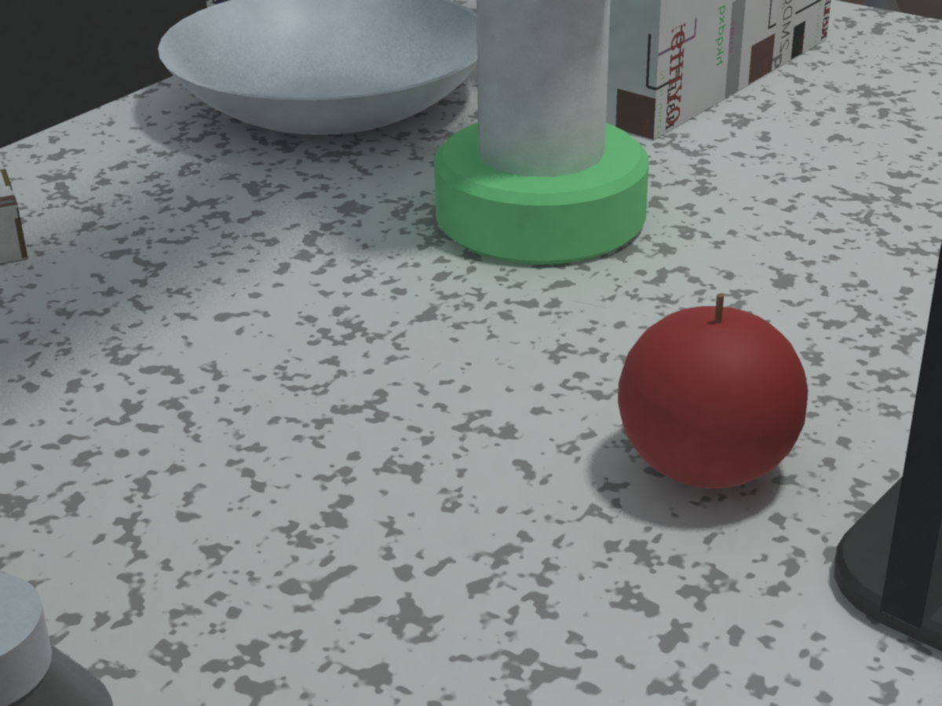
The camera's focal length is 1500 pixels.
- which farther point (429, 176) or point (272, 66): point (272, 66)
- point (629, 109) z-depth: 78.8 cm
- distance from camera to point (565, 246): 66.3 cm
- nearer item, point (892, 200) vs the bowl located at (323, 60): point (892, 200)
- farther item, point (198, 5) vs point (755, 178): point (198, 5)
